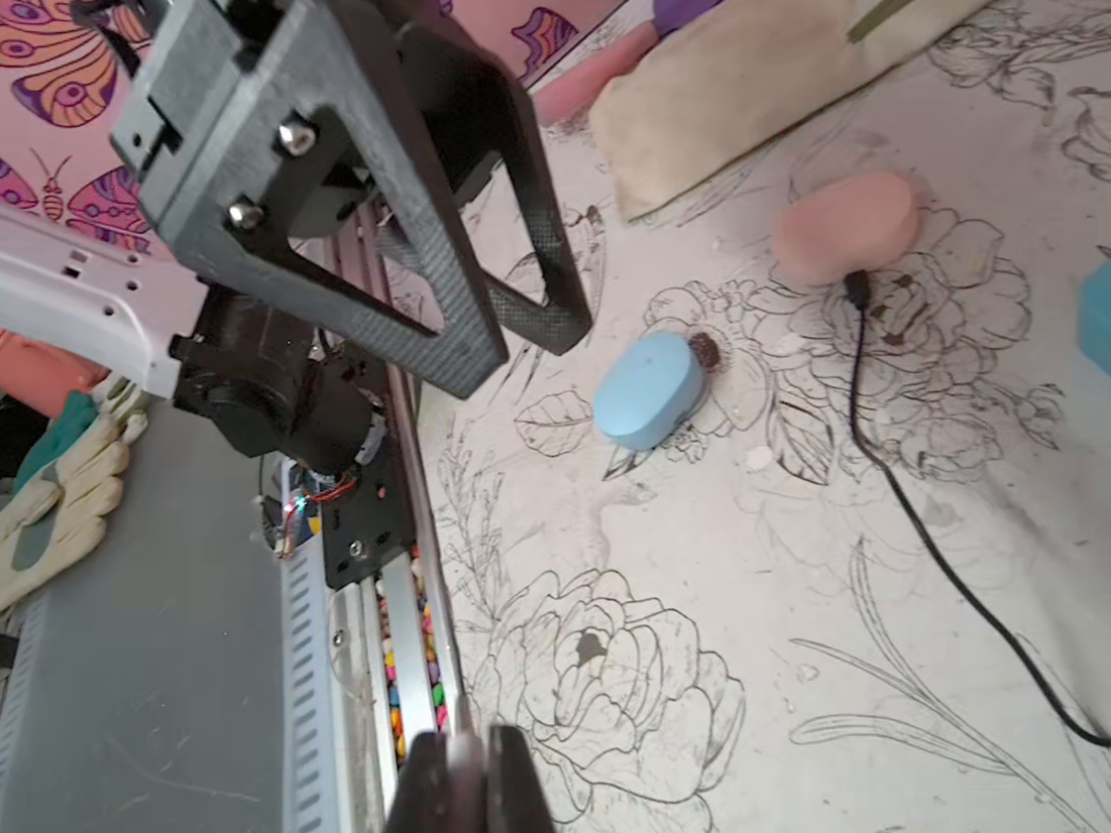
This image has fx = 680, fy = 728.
Operator: Edge to edge, how wide is the light blue oval case? Round it. Tell me briefly.
Robot: Looks like 2 inches.
Operator: Please tell me the depth of the light blue oval case as seen from the camera. Round it. Tell me briefly.
Robot: About 13 inches from the camera.
